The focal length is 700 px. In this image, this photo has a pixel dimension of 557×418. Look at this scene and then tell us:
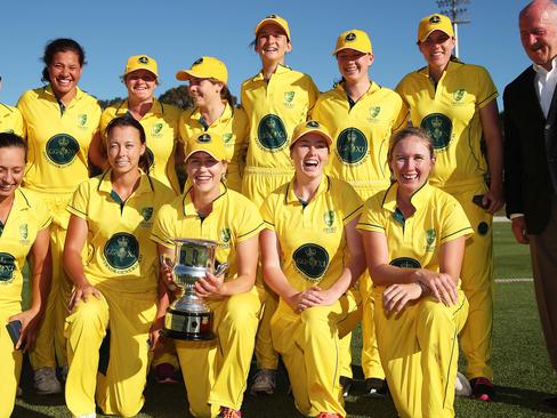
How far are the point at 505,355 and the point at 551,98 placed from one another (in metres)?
2.56

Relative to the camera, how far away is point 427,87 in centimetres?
543

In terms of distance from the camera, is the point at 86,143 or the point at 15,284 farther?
the point at 86,143

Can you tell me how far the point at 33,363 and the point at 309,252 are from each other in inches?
89.8

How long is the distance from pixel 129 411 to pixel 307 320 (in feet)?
4.33

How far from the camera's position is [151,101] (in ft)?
19.5

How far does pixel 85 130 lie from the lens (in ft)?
18.3

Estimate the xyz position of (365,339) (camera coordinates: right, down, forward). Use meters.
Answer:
(0.64, 0.96, 5.15)

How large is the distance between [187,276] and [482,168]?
8.18 feet

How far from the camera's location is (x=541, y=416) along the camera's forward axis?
4445 mm

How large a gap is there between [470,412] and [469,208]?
149cm

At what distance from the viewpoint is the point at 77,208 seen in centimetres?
478

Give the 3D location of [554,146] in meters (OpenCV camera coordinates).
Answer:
(1.80, -0.41, 4.60)

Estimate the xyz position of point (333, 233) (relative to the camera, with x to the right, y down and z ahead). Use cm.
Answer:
(38, 17, 473)

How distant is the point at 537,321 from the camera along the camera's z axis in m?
7.95

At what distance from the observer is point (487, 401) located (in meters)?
4.78

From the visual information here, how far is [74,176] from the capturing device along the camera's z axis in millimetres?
5497

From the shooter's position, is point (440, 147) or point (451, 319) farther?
point (440, 147)

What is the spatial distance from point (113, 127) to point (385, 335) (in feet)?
7.63

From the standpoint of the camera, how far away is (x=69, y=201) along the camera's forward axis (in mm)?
5461

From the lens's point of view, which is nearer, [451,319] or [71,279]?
[451,319]
